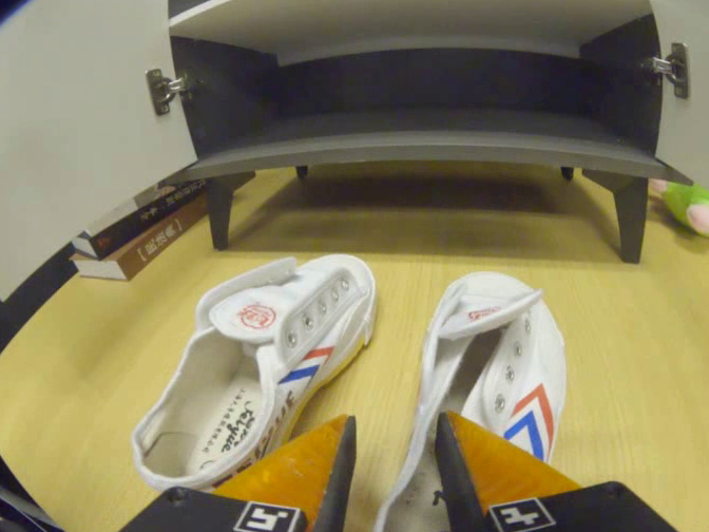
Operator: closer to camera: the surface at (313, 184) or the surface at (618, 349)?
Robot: Looks like the surface at (618, 349).
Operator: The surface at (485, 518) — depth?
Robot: Close to 5.7 cm.
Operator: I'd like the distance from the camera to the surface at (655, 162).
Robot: I'd say 18.1 cm.
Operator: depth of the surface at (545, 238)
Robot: 31.6 cm or so.
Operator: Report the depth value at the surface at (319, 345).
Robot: 17.7 cm.
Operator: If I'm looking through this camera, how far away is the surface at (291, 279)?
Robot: Depth: 22.7 cm.
